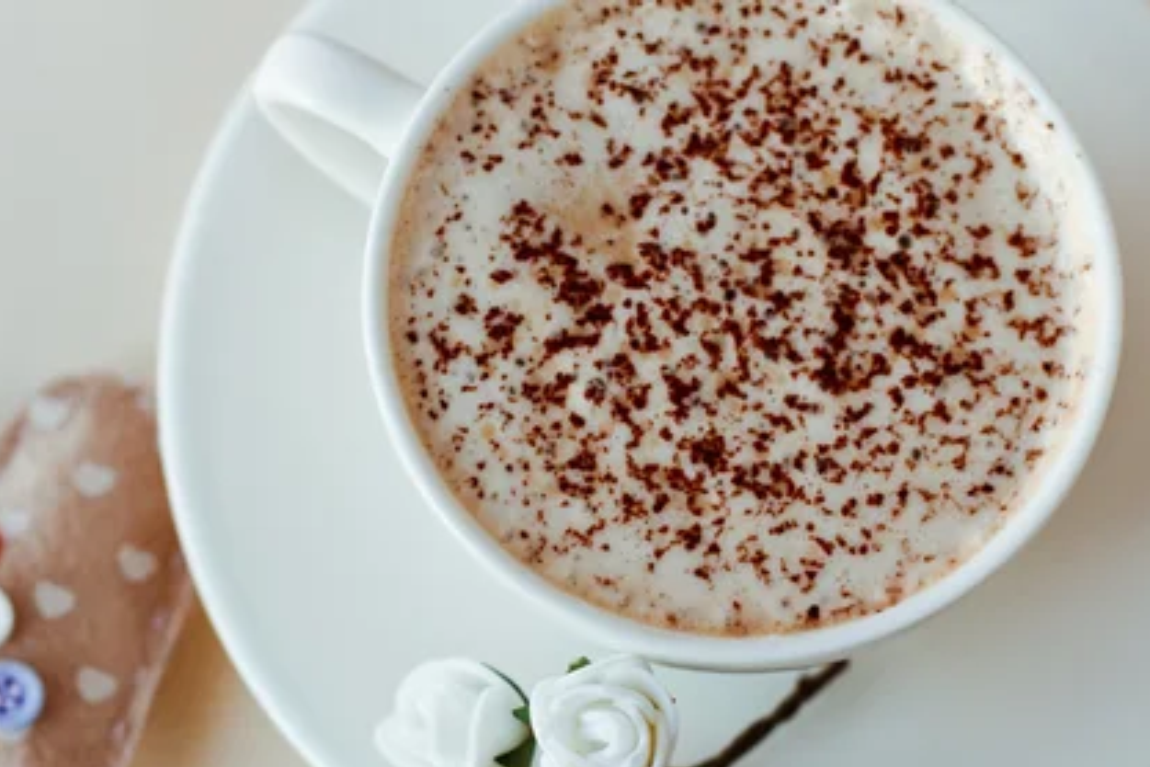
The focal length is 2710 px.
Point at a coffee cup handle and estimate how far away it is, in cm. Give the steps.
Location: (337, 108)
Endpoints: (268, 51), (392, 155)
Span in the image = sqrt((392 - 268)^2 + (155 - 51)^2) = 162 px
Real span ≈ 2.0 cm
Distance = focal length * real span / span in the image = 2710 * 2.0 / 162 = 33.5 cm
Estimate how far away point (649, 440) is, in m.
0.331
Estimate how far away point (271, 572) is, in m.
0.368
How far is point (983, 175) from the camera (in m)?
0.331
